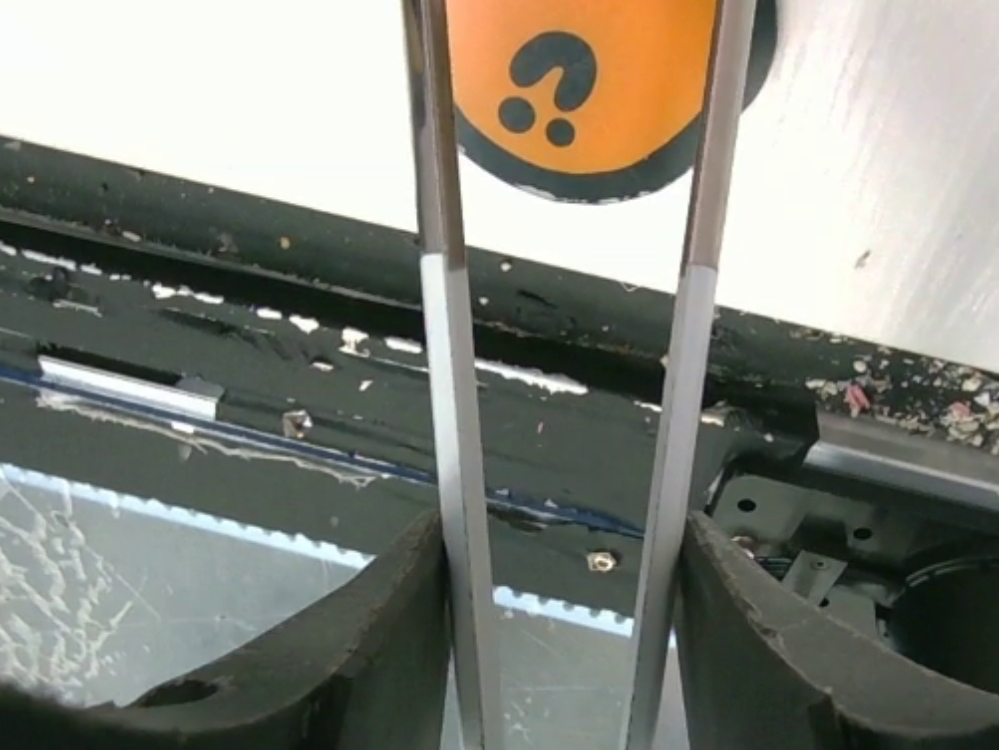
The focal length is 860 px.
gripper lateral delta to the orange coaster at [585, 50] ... 0.005 m right
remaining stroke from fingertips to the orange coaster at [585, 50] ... 0.123 m
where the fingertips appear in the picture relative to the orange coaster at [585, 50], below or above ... below
